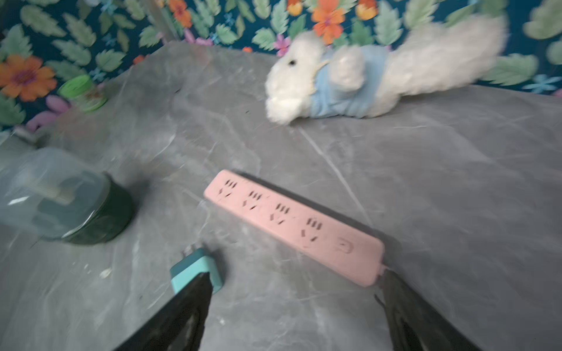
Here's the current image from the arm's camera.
Q: Which word wrongly describes where the pink power strip is relative to the teal charger plug, left or right?
A: left
Q: Someone behind the camera has a finger on the teal charger plug. Should I tell them to slide it left or right to reach the pink power strip?
A: right
